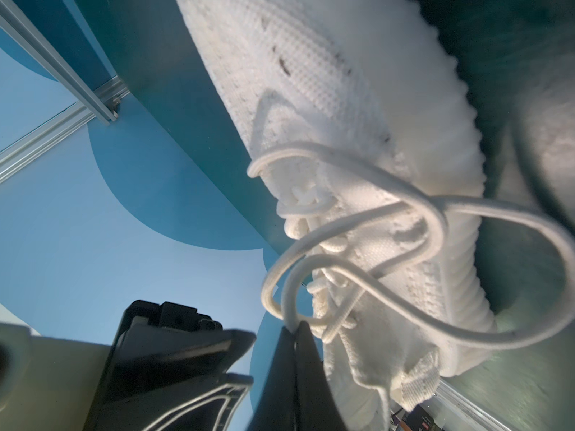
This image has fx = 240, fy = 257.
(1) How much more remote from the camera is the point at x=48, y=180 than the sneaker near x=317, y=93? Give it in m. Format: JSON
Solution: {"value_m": 0.508}
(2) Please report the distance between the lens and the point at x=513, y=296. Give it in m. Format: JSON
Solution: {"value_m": 0.117}
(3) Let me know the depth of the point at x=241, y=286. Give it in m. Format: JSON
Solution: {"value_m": 0.747}
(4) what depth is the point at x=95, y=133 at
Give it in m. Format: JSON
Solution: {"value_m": 0.598}
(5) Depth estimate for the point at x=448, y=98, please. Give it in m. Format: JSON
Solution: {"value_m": 0.063}
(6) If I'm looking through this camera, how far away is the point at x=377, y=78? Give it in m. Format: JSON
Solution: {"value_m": 0.059}
